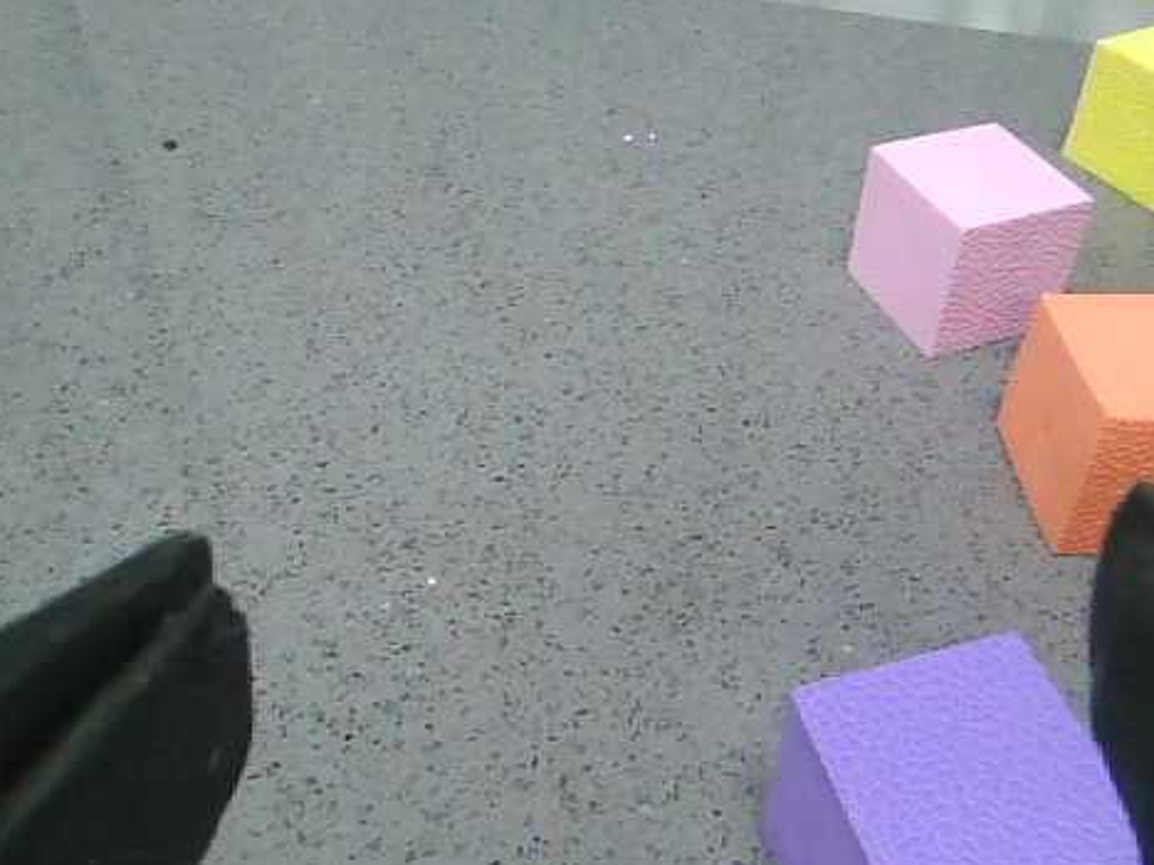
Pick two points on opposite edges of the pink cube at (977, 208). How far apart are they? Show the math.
Actual size ≈ 8.2 cm
Edges: (885, 307), (1032, 150)
Size in the image = √((1032 − 885)² + (307 − 150)²) = 215 px
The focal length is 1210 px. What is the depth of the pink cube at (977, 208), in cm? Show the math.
Distance = focal length × actual size / size in the image = 1210 × 8.2 / 215 = 46.1 cm
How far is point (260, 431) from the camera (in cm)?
40.5
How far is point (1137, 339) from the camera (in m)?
0.381
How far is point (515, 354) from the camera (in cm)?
44.6
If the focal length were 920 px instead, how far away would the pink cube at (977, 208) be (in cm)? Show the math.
Distance = focal length × actual size / size in the image = 920 × 8.2 / 215 = 35.1 cm
